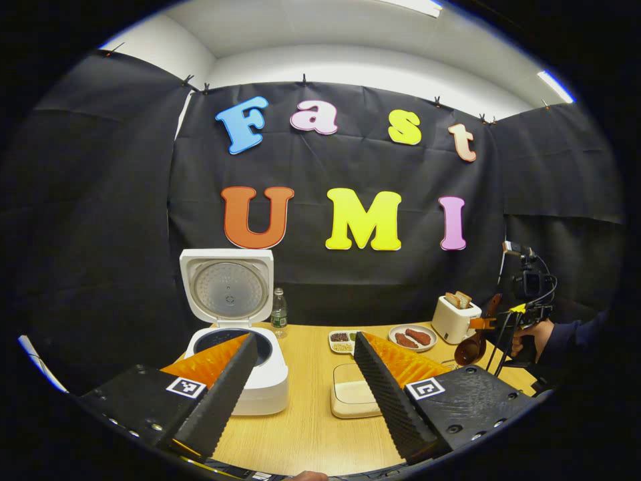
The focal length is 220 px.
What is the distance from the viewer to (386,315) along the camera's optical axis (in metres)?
0.92

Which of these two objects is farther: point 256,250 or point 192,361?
point 256,250

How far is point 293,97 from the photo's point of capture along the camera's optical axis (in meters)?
0.81

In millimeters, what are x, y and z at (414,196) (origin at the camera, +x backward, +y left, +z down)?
(-889, -428, -230)

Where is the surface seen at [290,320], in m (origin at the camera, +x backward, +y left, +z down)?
(-0.862, 0.128, 0.394)

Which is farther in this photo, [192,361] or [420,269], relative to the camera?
[420,269]

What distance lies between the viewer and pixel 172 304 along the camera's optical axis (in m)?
0.76

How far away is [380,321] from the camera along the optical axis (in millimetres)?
923

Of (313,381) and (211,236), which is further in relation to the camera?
(211,236)

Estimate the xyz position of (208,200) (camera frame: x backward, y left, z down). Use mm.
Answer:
(-809, 477, -198)

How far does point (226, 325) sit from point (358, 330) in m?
0.48

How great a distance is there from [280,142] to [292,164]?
0.14 m

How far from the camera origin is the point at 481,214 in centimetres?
87.8

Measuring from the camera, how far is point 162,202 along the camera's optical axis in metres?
0.72

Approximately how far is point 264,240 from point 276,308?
32.5 centimetres

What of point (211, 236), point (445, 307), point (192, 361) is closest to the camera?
point (192, 361)

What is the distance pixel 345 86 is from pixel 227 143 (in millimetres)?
676

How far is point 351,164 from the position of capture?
86.4cm

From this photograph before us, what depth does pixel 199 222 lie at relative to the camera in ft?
2.65

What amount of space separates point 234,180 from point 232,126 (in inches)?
12.36

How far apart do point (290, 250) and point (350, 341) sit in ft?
1.52

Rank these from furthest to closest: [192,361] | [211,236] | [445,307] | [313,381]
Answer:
1. [211,236]
2. [445,307]
3. [313,381]
4. [192,361]

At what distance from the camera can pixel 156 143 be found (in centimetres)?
62.8
